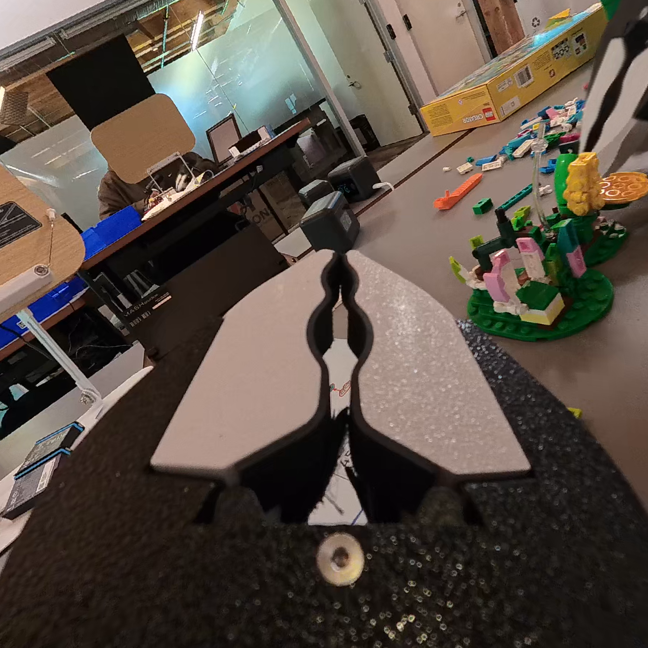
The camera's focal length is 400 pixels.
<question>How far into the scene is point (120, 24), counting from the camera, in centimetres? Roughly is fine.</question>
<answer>approximately 322 cm</answer>
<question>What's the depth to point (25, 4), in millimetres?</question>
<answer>approximately 2833 mm</answer>
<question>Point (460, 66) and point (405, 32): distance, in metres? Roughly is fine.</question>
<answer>approximately 0.86 m</answer>
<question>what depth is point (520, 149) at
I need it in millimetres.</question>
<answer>approximately 413 mm</answer>
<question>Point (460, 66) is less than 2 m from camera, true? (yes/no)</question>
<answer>no</answer>
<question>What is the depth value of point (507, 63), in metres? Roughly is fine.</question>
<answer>approximately 0.58 m</answer>
